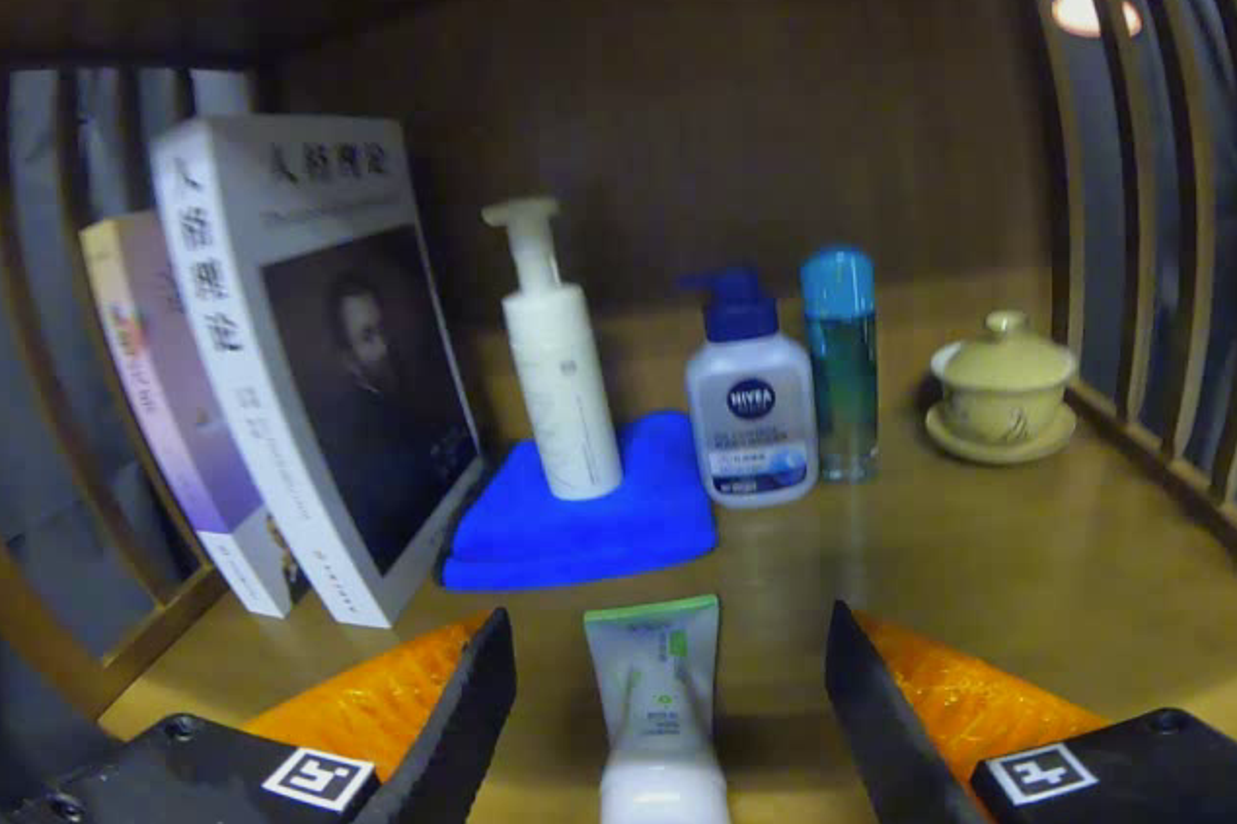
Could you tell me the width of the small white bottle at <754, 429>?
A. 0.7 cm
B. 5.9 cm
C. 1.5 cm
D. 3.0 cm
B
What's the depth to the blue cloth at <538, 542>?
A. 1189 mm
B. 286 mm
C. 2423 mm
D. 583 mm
B
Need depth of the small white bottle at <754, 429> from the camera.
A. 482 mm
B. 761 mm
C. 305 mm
C
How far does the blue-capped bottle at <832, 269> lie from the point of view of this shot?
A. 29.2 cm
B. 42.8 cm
A
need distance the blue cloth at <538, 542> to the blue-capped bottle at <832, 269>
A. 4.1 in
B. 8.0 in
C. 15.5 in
B
